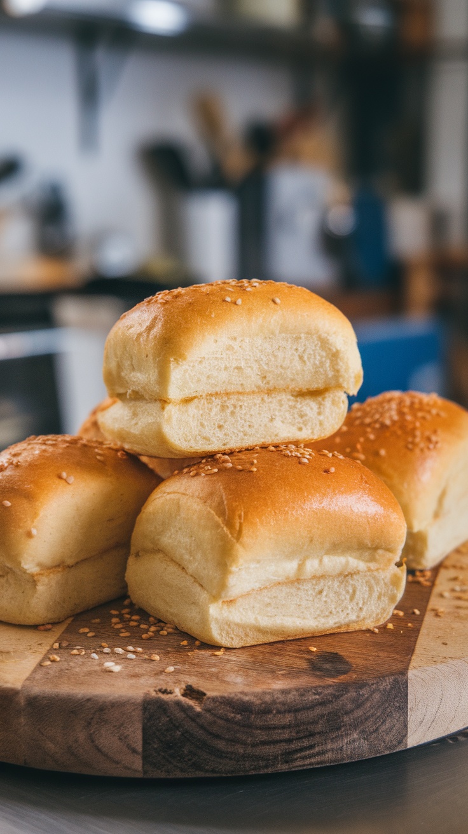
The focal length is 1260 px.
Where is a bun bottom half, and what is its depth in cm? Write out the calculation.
Position in the image: (264, 604)
Edges: (131, 596), (393, 606)
Span in the image = √((393 - 131)² + (606 - 596)²) = 262 px
Real span ≈ 9.1 cm
Distance = focal length × real span / span in the image = 1260 × 9.1 / 262 = 43.8 cm
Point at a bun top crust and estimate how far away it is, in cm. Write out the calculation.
Position in the image: (231, 344)
Edges: (106, 349), (353, 336)
Span in the image = √((353 - 106)² + (349 - 336)²) = 247 px
Real span ≈ 9.0 cm
Distance = focal length × real span / span in the image = 1260 × 9.0 / 247 = 45.9 cm
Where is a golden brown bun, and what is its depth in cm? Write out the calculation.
Position in the image: (269, 546)
Edges: (130, 559), (402, 539)
Span in the image = √((402 - 130)² + (559 - 539)²) = 273 px
Real span ≈ 9.4 cm
Distance = focal length × real span / span in the image = 1260 × 9.4 / 273 = 43.4 cm
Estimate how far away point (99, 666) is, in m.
0.409
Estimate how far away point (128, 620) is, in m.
0.447
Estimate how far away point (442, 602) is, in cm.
46.2
